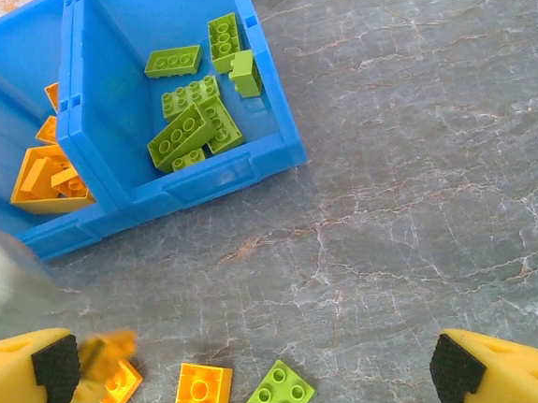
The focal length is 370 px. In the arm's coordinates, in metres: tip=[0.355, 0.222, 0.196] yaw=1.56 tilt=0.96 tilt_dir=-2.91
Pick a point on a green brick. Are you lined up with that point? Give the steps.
Green brick: pixel (190, 129)
Going straight down, the gripper lands at: (341, 374)
Gap right in the image ≈ -0.108 m
Gap up in the image ≈ 0.201 m
Image right, in the arm's axes = (cos(yaw), sin(yaw)) = (cos(1.56), sin(1.56)) = (0.011, 1.000)
Image up, in the arm's axes = (-sin(yaw), cos(yaw)) = (-1.000, 0.011)
Move = gap right × image right + gap up × image up = -0.108 × (0.011, 1.000) + 0.201 × (-1.000, 0.011) = (-0.202, -0.106) m
New position = tip + move = (0.355, 0.222) + (-0.202, -0.106) = (0.153, 0.116) m
Distance to move = √((-0.202)² + (-0.106)²) = 0.228 m
Lined up (within 0.02 m)? 0.228 ≥ 0.02, so no
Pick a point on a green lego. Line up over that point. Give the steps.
Green lego: pixel (244, 75)
Going straight down, the gripper lands at: (341, 374)
Gap right in the image ≈ -0.058 m
Gap up in the image ≈ 0.253 m
Image right, in the arm's axes = (cos(yaw), sin(yaw)) = (cos(1.56), sin(1.56)) = (0.011, 1.000)
Image up, in the arm's axes = (-sin(yaw), cos(yaw)) = (-1.000, 0.011)
Move = gap right × image right + gap up × image up = -0.058 × (0.011, 1.000) + 0.253 × (-1.000, 0.011) = (-0.254, -0.055) m
New position = tip + move = (0.355, 0.222) + (-0.254, -0.055) = (0.101, 0.167) m
Distance to move = √((-0.254)² + (-0.055)²) = 0.260 m
Lined up to begin with (within 0.02 m)? 0.260 ≥ 0.02, so no
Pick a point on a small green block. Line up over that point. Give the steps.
Small green block: pixel (176, 61)
Going straight down, the gripper lands at: (341, 374)
Gap right in the image ≈ -0.144 m
Gap up in the image ≈ 0.316 m
Image right, in the arm's axes = (cos(yaw), sin(yaw)) = (cos(1.56), sin(1.56)) = (0.011, 1.000)
Image up, in the arm's axes = (-sin(yaw), cos(yaw)) = (-1.000, 0.011)
Move = gap right × image right + gap up × image up = -0.144 × (0.011, 1.000) + 0.316 × (-1.000, 0.011) = (-0.318, -0.141) m
New position = tip + move = (0.355, 0.222) + (-0.318, -0.141) = (0.037, 0.081) m
Distance to move = √((-0.318)² + (-0.141)²) = 0.348 m
Lined up to begin with (within 0.02 m)? 0.348 ≥ 0.02, so no
